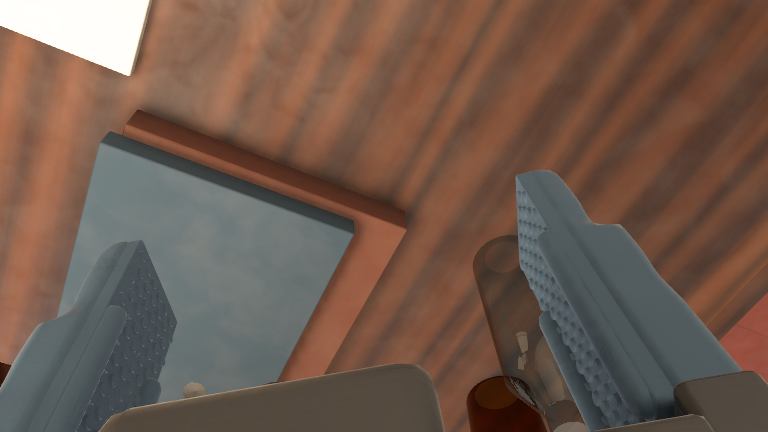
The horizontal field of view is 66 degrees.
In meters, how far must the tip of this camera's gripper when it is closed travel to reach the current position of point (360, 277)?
0.429

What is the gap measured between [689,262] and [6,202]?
0.688 metres

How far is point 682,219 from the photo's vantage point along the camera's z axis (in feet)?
1.995

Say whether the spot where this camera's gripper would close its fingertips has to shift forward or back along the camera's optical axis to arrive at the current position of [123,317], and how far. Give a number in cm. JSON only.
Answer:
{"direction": "back", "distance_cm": 3.0}

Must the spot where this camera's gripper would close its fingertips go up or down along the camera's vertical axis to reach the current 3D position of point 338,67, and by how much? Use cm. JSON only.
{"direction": "up", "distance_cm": 13.6}

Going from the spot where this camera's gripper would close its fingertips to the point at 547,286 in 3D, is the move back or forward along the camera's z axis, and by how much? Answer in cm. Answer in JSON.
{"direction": "back", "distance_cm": 2.1}

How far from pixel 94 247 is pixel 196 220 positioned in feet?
0.314

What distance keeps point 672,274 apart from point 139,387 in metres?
0.629

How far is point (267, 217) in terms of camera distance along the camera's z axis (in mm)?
515

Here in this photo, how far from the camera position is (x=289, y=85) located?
515 mm

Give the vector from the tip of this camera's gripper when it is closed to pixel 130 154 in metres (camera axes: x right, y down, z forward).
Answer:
(-0.191, -0.058, 0.320)

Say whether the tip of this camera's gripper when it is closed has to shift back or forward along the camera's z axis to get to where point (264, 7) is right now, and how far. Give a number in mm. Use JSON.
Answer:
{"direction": "forward", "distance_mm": 322}

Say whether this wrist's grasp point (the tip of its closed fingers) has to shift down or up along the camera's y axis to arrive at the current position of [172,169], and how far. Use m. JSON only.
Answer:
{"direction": "up", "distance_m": 0.047}

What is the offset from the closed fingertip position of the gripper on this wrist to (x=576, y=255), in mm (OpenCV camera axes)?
(50, -1, -40)

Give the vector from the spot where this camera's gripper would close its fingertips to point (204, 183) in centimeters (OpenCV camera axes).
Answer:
(-13.7, -3.6, 33.7)

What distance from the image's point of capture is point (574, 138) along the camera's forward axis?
55.4 cm

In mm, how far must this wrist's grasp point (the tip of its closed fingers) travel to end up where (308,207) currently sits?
377

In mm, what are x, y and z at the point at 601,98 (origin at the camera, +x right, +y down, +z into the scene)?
(195, -105, 535)

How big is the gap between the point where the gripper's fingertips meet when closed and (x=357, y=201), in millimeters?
401

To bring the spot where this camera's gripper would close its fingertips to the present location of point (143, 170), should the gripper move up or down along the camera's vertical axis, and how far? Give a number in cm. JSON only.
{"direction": "up", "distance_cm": 4.6}
